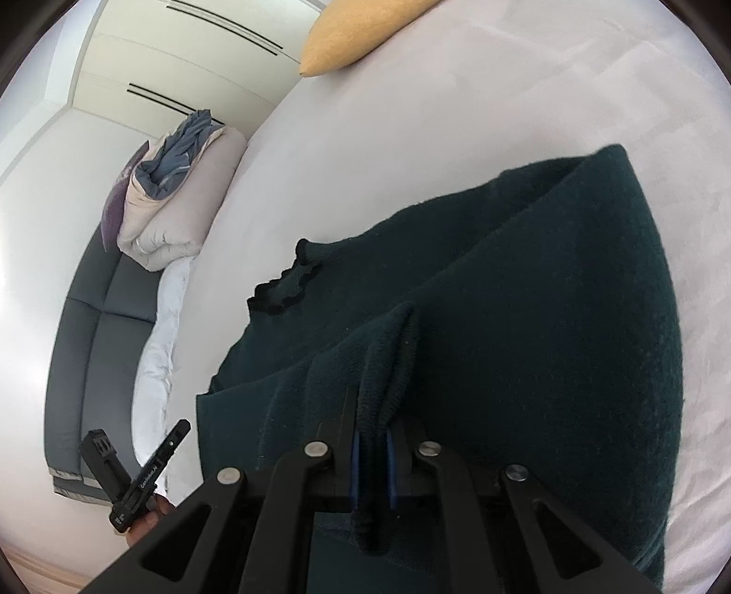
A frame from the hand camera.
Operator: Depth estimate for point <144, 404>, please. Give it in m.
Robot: 0.846 meters
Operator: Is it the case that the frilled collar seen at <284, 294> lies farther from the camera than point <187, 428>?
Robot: no
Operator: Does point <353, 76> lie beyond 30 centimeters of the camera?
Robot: yes
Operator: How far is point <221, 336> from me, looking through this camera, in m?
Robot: 0.457 meters
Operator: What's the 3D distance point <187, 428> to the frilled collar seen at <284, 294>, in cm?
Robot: 32.8 centimeters
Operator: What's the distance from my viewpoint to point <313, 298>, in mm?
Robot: 228 millimeters
